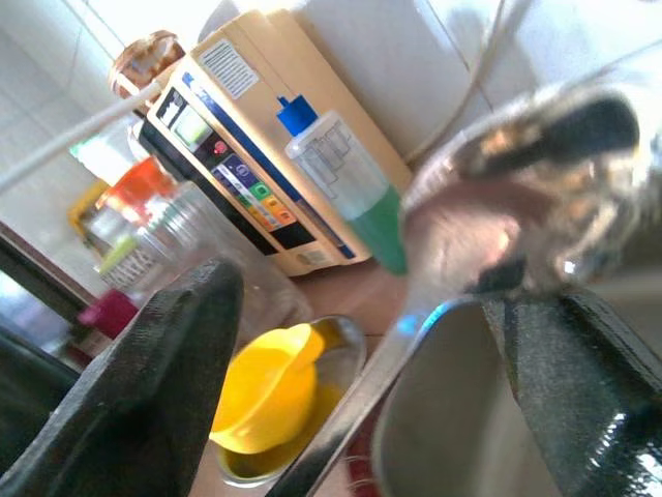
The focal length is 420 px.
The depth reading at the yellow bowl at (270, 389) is 0.315 meters.
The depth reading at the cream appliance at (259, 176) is 0.434 meters.
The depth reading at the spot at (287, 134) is 0.405 meters.
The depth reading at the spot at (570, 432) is 0.068 meters.
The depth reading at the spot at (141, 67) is 0.506 meters.
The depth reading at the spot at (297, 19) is 0.486 meters.
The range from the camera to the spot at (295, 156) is 0.375 meters.
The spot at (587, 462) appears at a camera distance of 0.065 meters.
